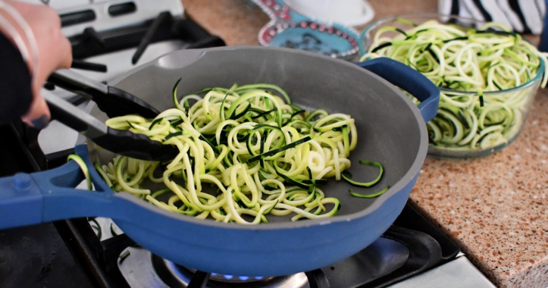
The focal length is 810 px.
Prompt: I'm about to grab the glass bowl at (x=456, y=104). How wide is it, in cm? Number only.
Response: 17.5

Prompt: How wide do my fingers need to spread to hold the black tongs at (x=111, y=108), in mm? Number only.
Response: 45

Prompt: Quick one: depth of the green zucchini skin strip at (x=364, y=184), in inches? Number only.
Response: 27.4

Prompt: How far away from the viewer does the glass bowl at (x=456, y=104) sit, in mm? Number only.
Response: 763

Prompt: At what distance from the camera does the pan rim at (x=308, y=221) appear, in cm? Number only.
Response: 55.3

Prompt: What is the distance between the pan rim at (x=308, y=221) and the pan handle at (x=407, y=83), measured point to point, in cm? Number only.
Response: 22.4

